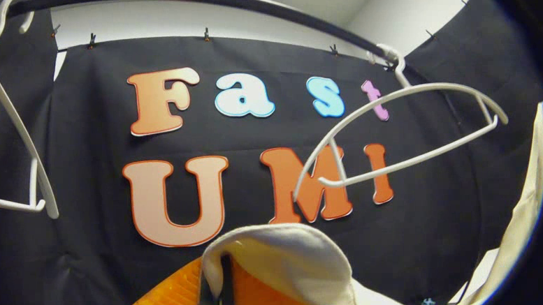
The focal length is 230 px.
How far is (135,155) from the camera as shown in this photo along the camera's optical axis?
2.018 ft

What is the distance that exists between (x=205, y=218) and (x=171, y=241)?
0.124 m

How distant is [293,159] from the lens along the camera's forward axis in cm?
77.2

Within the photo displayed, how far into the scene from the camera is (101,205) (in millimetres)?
517

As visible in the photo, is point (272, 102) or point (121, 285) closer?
point (121, 285)

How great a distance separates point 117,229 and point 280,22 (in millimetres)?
2326

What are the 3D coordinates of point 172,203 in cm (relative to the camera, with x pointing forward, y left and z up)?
(59.0, 28.1, -17.3)

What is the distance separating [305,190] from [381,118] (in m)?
0.632

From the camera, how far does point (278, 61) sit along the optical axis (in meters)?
1.012

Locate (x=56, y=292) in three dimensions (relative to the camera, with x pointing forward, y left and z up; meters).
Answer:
(0.269, 0.547, -0.464)

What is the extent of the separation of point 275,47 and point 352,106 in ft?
1.691

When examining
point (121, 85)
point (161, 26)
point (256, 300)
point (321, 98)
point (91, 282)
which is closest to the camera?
point (256, 300)

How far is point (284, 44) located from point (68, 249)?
4.670 ft

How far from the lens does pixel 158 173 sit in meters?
0.610

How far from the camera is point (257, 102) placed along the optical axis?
846 mm

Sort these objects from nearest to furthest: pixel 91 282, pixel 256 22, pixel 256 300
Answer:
pixel 256 300
pixel 91 282
pixel 256 22

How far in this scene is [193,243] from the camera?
1.825 ft

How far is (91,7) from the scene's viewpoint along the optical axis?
3.444ft

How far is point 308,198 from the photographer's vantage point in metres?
0.724

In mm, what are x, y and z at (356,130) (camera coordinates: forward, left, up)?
(926, -374, 103)

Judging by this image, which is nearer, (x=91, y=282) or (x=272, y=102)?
(x=91, y=282)

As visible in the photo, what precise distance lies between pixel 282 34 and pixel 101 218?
6.807 ft

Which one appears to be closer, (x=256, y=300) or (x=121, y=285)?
(x=256, y=300)
